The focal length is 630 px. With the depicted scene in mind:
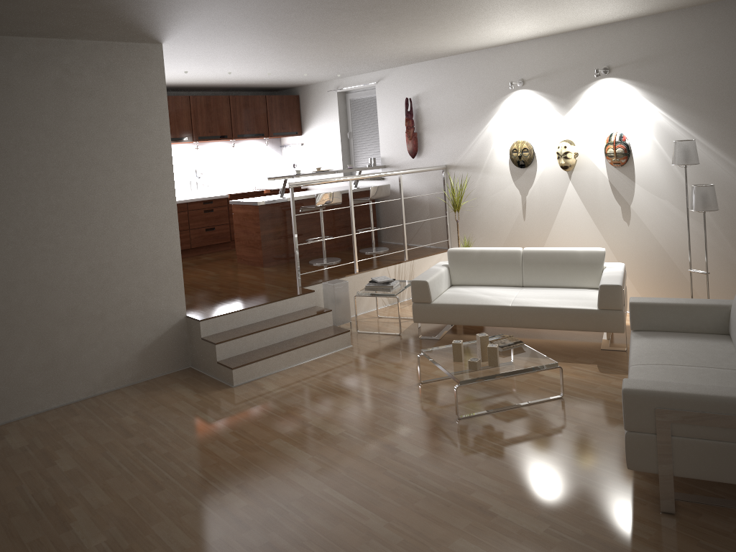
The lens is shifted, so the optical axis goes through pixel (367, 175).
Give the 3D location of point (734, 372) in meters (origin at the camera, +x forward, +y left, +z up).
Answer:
(3.52, -2.05, -1.10)

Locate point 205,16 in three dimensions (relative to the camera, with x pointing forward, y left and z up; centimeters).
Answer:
(444, 114, 112)

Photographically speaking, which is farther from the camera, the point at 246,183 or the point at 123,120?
the point at 246,183

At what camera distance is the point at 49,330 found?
4758mm

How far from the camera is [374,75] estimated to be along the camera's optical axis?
8.56m

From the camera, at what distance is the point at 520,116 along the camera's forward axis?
6.87 meters

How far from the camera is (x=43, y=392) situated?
4.73m

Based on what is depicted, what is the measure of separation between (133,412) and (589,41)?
5.19m

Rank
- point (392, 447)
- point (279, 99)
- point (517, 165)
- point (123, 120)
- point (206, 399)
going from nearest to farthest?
point (392, 447), point (206, 399), point (123, 120), point (517, 165), point (279, 99)

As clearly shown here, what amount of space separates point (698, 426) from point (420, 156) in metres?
5.44

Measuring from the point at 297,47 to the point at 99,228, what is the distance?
2.46 metres

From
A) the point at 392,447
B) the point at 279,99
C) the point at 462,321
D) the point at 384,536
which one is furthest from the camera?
the point at 279,99

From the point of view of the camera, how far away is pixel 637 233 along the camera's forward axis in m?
5.99

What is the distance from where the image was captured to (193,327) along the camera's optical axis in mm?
5397

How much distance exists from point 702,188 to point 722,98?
0.96 metres

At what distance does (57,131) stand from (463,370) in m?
3.48

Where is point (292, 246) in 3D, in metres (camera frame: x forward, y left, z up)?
(7.76, 0.93, -0.88)

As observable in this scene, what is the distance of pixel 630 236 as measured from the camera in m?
6.05

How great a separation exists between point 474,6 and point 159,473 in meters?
3.78

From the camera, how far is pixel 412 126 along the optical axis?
8.02 metres

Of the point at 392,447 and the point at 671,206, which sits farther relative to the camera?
the point at 671,206

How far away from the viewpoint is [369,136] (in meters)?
8.97

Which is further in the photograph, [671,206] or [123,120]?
[671,206]
